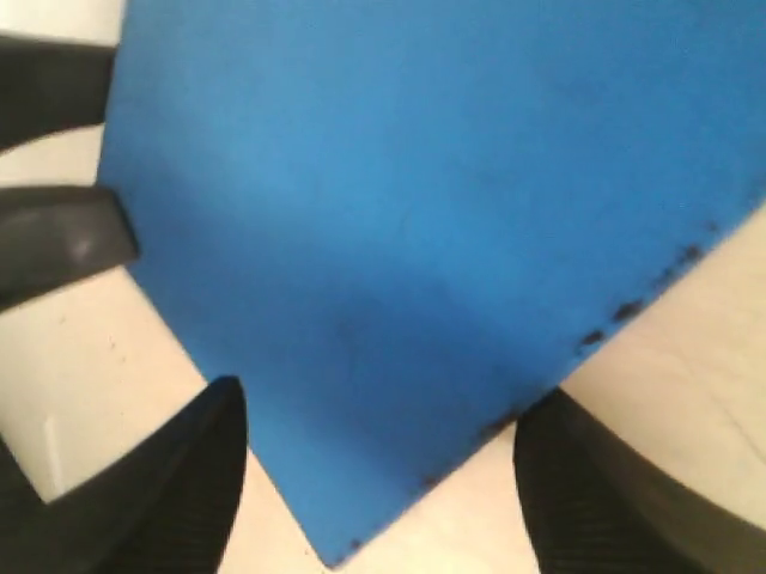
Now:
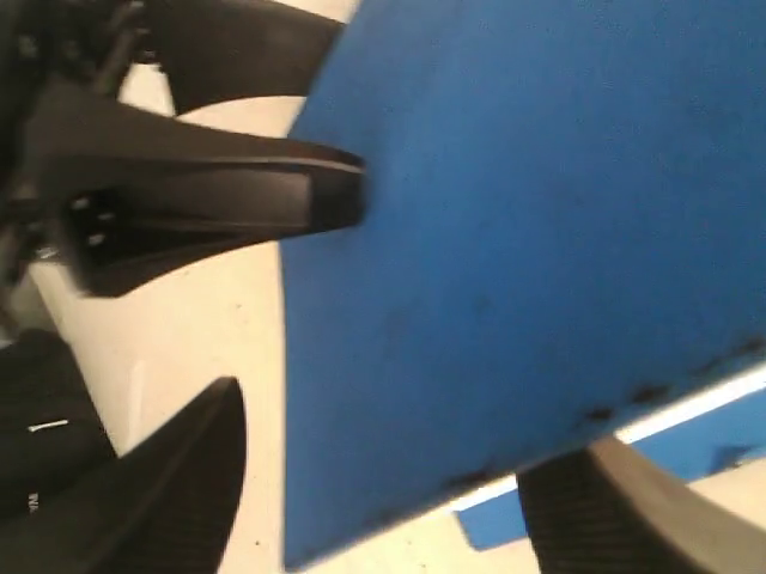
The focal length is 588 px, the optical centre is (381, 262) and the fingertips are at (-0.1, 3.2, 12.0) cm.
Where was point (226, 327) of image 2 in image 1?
[109, 368]
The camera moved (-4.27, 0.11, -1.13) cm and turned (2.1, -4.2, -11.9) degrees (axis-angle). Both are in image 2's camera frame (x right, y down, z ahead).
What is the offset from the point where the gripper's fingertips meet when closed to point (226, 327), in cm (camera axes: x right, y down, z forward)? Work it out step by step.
Match in image 1: (109, 368)
Lens distortion: small
With the camera's turn undone = (109, 368) rotated by (-2.1, 4.2, 11.9) degrees = (141, 334)
Disparity in x = 141 - 226 = -85 px
Pixels from centre = 141 - 381 = -240 px
Depth = (focal length * move right - pixels from centre * move ahead) / disparity = (588 * (-4.27) - (-240) * (-1.13)) / (-85) = (-2510.76 - 271.2) / (-85) = -2781.96 / (-85) = 32.7 cm
Right of the camera = (x - centre x) * depth / focal length = (226 - 381) * 32.7 / 588 = -8.6 cm
Down from the camera = (y - centre y) * depth / focal length = (327 - 262) * 32.7 / 588 = 3.6 cm
Offset = (right, down, depth) - fingertips = (-8.6, 3.6, 32.7) - (-0.1, 3.2, 12.0) = (-8.5, 0.4, 20.7) cm
Between the fingers? no
